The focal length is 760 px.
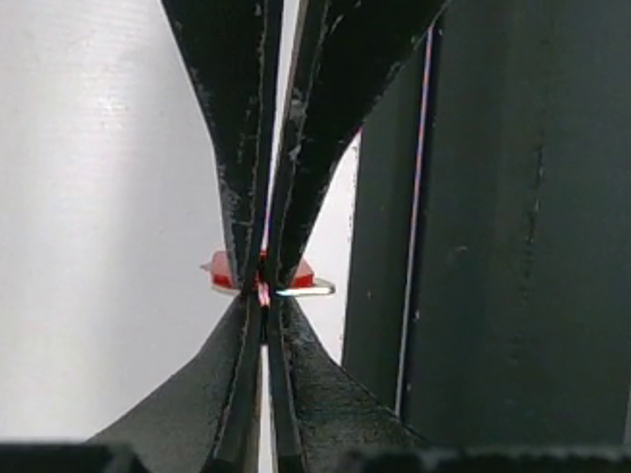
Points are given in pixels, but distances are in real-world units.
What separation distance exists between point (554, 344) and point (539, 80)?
144 millimetres

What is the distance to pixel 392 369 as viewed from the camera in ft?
1.369

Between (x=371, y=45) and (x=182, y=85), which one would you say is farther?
(x=182, y=85)

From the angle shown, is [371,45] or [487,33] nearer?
[371,45]

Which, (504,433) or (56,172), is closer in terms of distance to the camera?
(56,172)

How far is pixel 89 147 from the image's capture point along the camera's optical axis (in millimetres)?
378

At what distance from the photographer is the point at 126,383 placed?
39.3 centimetres

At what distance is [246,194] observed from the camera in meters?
0.126

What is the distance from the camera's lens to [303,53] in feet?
0.353

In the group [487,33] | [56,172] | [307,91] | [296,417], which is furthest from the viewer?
[487,33]

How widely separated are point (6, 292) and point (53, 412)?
0.067 metres

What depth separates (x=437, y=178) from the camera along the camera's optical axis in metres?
0.407

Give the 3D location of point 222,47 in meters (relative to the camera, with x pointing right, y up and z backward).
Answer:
(-0.013, 0.026, -0.102)

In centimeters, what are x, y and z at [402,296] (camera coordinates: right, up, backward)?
(4.6, -3.2, -41.4)

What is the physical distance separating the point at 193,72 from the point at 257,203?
1.22 inches

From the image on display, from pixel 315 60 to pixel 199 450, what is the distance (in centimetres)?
5.5

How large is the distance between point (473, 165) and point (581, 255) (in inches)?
3.12

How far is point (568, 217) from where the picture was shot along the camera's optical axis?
41.8 cm

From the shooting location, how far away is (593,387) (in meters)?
0.431

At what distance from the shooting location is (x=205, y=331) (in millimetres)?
397

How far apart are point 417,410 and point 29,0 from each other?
0.294 metres

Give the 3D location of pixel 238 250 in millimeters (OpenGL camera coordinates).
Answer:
(-14, -2, -138)

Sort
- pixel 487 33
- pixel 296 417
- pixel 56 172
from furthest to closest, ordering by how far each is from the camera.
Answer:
pixel 487 33, pixel 56 172, pixel 296 417
